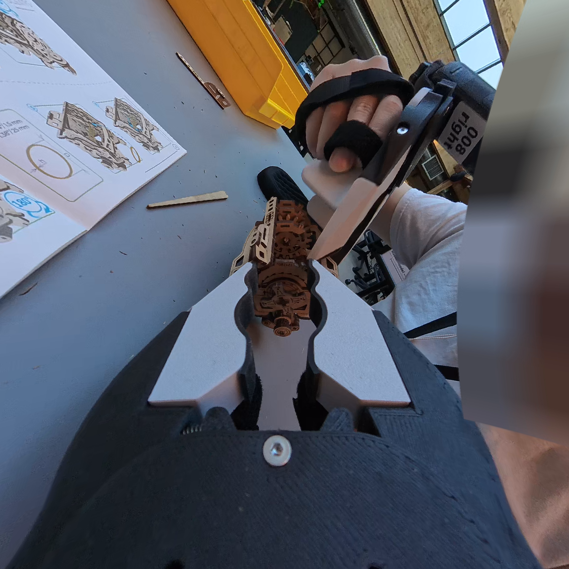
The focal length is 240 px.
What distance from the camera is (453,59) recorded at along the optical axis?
16.071ft

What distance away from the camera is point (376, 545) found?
39 millimetres

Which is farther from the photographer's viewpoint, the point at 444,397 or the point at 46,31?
the point at 46,31

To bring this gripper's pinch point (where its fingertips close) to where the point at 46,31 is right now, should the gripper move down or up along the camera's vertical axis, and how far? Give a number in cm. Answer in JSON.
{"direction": "up", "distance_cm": 16.6}

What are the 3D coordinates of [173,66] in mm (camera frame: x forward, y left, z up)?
(309, 144, 281)

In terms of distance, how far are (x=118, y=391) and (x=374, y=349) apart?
0.077 meters

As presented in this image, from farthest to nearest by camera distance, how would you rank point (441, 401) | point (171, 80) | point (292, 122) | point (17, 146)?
point (292, 122) → point (171, 80) → point (17, 146) → point (441, 401)

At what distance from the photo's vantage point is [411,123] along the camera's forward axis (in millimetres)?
149

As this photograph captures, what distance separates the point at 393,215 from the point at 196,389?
0.441m

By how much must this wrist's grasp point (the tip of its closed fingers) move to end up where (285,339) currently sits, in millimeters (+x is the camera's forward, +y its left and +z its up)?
(67, -1, -65)

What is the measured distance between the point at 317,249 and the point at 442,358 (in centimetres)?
23.5

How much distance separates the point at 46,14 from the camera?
0.177m

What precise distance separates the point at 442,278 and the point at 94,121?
15.79 inches

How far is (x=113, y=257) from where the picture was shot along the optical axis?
0.132m

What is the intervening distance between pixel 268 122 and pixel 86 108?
44.7 centimetres

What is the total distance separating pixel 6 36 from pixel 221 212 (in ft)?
0.518

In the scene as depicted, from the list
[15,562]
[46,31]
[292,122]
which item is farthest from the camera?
[292,122]

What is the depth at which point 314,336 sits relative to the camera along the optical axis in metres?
0.083

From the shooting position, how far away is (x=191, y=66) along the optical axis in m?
0.359

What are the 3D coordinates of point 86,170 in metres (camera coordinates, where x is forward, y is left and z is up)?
(0.135, 0.112, 0.064)

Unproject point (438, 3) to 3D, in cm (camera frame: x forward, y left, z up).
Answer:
(461.1, -296.8, 543.5)

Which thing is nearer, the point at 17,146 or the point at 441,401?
the point at 441,401

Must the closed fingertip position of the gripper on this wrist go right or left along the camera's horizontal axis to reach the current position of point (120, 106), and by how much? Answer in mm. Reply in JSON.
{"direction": "left", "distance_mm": 132}

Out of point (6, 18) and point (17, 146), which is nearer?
point (17, 146)

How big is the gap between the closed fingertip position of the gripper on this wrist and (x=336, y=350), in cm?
8.5

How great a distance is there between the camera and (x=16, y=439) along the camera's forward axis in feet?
0.257

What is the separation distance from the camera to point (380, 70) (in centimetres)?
16.8
